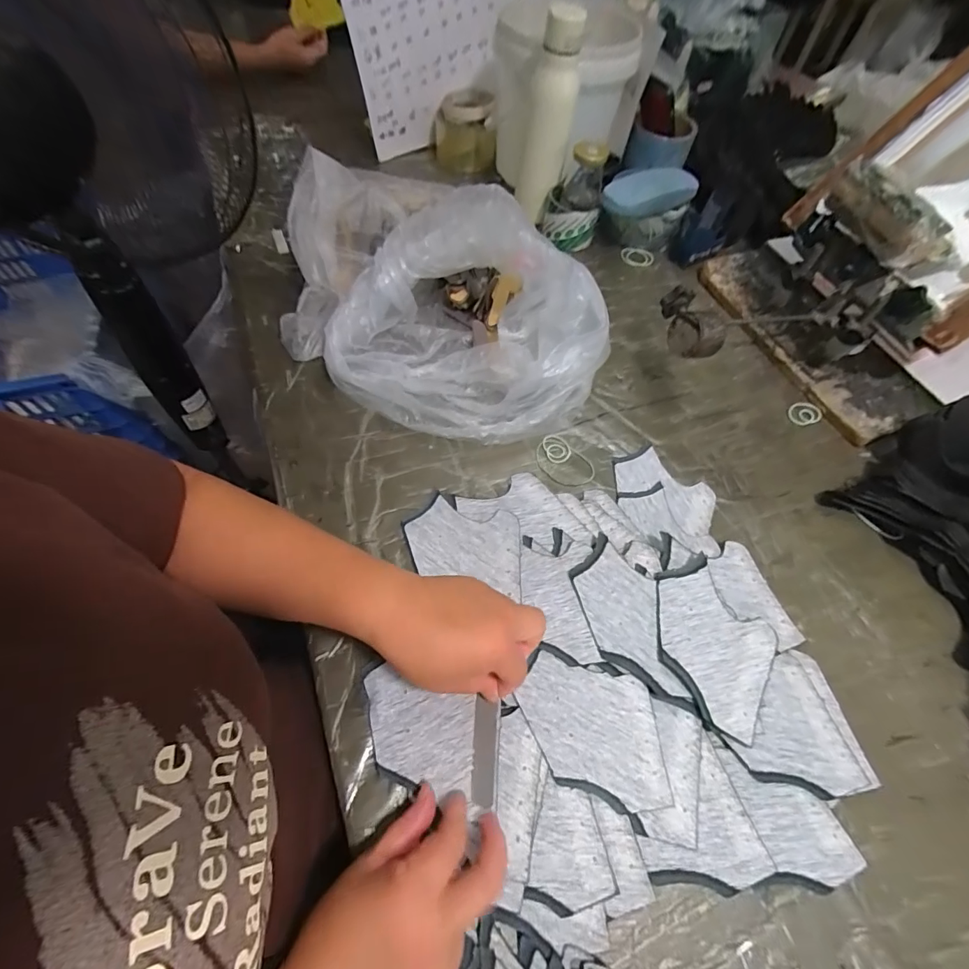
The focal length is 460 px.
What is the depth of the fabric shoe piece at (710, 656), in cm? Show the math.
Edge pixels: (658, 581), (757, 718)
True size ~ 14.7 cm
Size in pixels = sqrt((757 - 658)**2 + (718 - 581)**2) = 169 px
Depth = focal length * true size / size in pixels = 460 * 14.7 / 169 = 40.0 cm
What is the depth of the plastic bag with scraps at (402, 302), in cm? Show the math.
Edge pixels: (281, 323), (610, 323)
True size ~ 37.9 cm
Size in pixels = 610 - 281 = 329 px
Depth = focal length * true size / size in pixels = 460 * 37.9 / 329 = 53.0 cm
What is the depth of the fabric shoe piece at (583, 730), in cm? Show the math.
Edge pixels: (514, 694), (665, 766)
True size ~ 13.1 cm
Size in pixels = sqrt((665 - 514)**2 + (766 - 694)**2) = 167 px
Depth = focal length * true size / size in pixels = 460 * 13.1 / 167 = 36.1 cm
